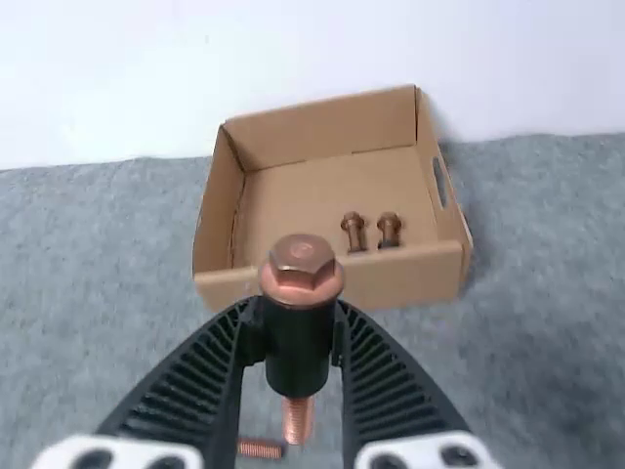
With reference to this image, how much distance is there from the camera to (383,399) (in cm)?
8.9

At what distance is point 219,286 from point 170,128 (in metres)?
0.248

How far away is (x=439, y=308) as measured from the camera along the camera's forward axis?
1.094 feet

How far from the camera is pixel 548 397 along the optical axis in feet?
0.924

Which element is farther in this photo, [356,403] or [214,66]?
[214,66]

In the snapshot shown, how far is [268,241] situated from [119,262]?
146 mm

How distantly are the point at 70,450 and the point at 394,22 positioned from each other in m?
0.377

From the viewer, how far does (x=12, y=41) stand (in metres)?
0.420

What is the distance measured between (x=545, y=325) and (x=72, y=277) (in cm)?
40.8

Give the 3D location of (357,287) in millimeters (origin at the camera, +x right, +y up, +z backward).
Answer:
(26, -38, -315)

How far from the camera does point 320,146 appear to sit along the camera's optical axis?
1.479ft

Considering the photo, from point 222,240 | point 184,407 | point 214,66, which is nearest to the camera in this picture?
point 184,407

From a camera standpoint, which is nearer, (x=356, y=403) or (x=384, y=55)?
(x=356, y=403)

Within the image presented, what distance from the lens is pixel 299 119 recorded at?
43.1 centimetres

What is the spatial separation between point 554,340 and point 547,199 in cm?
13.1

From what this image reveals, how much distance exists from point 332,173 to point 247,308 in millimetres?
338

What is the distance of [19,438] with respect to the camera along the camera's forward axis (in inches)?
12.85

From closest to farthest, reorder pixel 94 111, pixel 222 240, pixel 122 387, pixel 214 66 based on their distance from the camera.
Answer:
pixel 122 387
pixel 222 240
pixel 214 66
pixel 94 111

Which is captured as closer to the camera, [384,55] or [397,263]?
[397,263]

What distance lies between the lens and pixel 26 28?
409mm

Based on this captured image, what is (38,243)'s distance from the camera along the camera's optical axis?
46.0cm

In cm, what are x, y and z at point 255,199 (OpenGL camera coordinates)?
(-6.6, 3.5, -43.8)

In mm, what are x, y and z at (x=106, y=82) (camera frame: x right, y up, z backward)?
(-216, 153, -445)
